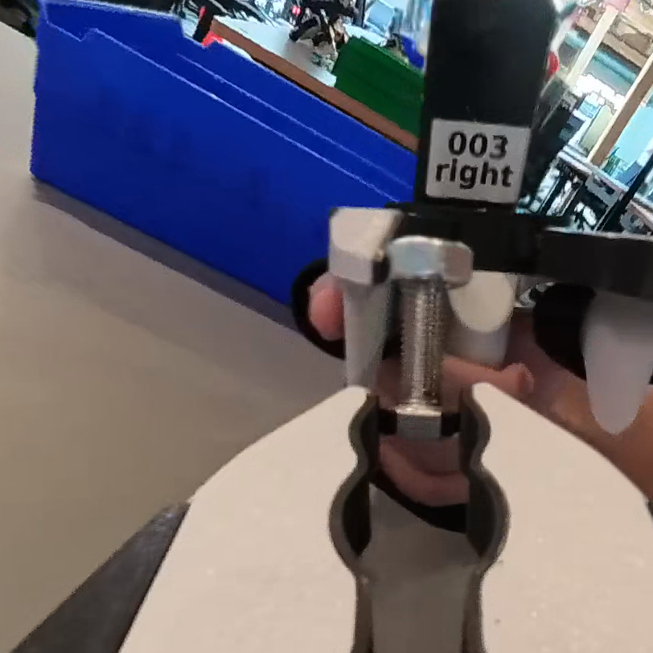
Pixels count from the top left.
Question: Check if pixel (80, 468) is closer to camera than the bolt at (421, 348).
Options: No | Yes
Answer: No

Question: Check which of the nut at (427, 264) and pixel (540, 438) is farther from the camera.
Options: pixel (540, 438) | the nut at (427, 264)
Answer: the nut at (427, 264)

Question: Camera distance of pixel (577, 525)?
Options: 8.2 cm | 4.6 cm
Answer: 8.2 cm

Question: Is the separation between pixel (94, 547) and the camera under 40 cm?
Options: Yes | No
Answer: Yes

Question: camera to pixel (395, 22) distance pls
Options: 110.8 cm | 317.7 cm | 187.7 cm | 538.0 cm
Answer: 538.0 cm

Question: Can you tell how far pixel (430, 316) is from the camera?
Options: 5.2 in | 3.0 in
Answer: 5.2 in

